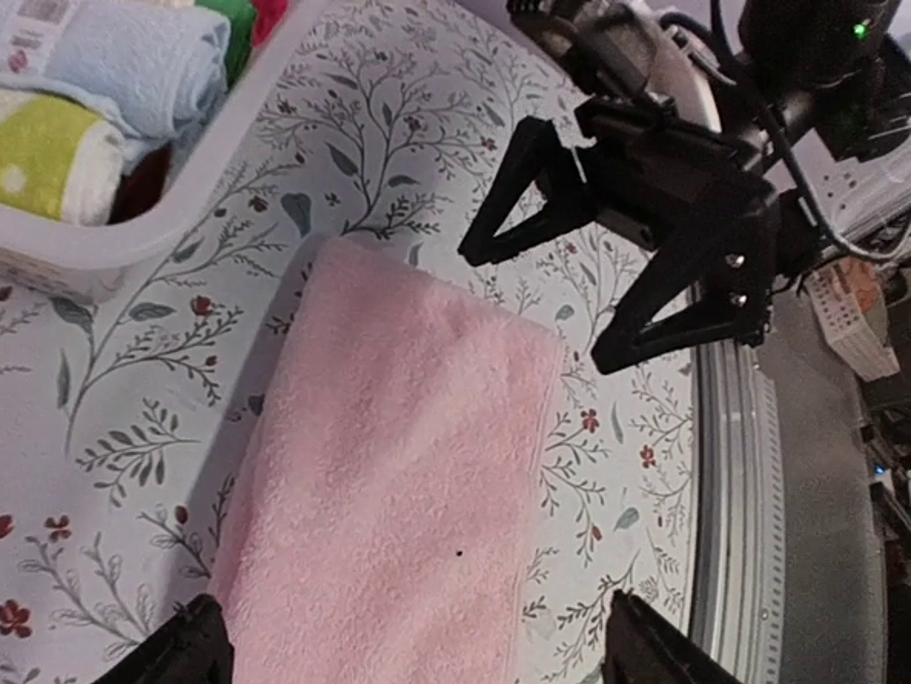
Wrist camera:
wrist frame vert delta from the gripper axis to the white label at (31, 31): 15 cm up
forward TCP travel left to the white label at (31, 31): 12 cm
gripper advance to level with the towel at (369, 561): 10 cm
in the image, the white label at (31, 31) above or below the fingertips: above
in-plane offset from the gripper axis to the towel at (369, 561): 2 cm to the left; 9 cm down
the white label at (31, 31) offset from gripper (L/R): 16 cm to the left
